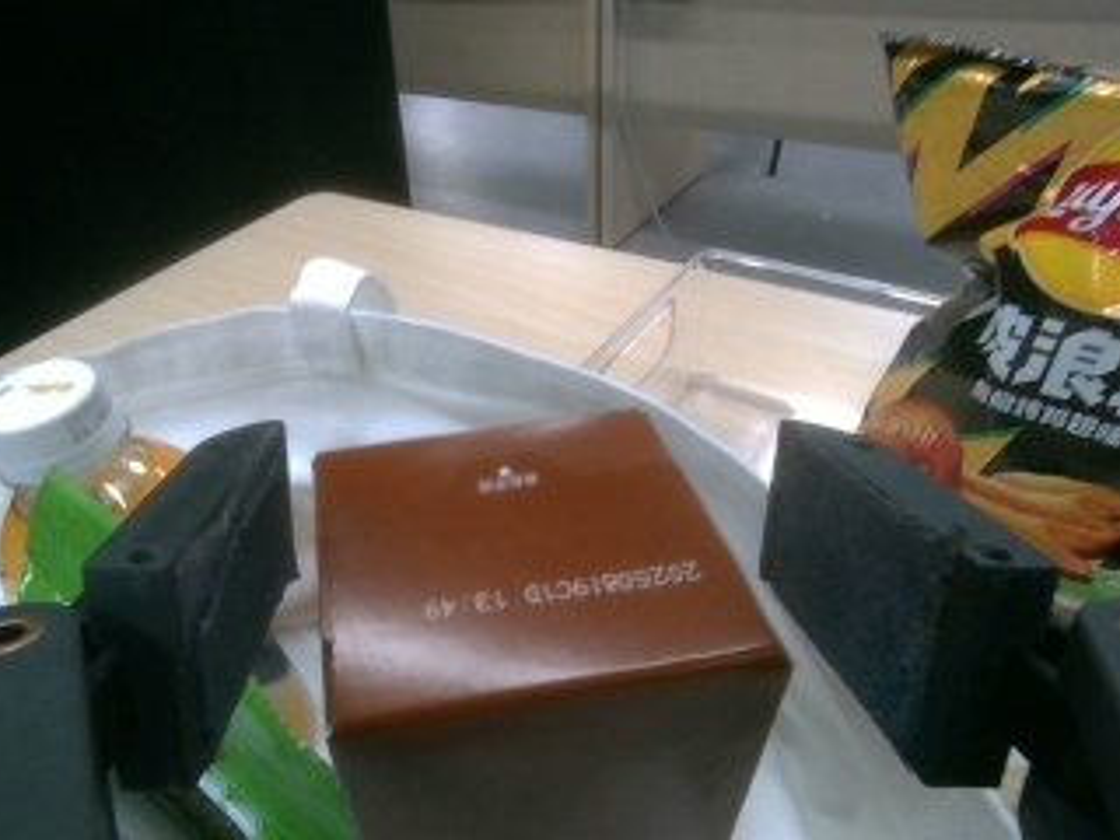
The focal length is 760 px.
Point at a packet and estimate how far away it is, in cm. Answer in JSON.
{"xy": [1037, 400], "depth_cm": 23.2}
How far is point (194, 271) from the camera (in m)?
0.606
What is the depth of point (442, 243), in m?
0.596
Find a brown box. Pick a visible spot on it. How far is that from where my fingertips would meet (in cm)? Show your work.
Where the fingertips would meet: pixel (521, 466), depth ≈ 11.2 cm
Brown box: pixel (558, 666), depth ≈ 8.5 cm
Forward = object depth − fingertip depth = 8.5 − 11.2 = -2.7 cm
Right of the fingertips ≈ 0.2 cm
Down from the fingertips ≈ 2.1 cm
Straight-line distance = √(forward² + right² + down²) = √((-2.7)² + 0.2² + 2.1²) = 3.4 cm
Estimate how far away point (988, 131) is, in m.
0.238
